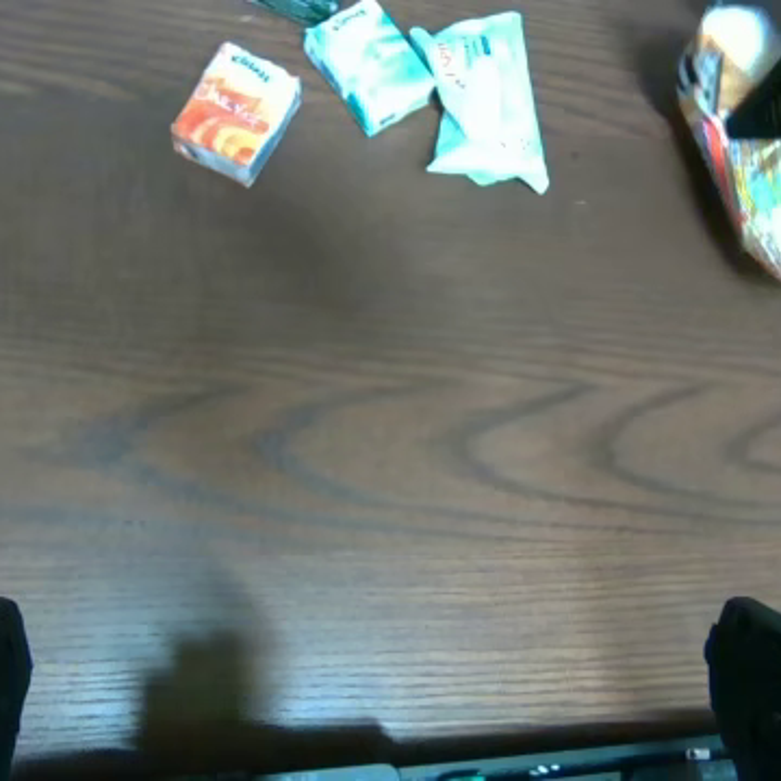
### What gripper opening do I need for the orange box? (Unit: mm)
55 mm.

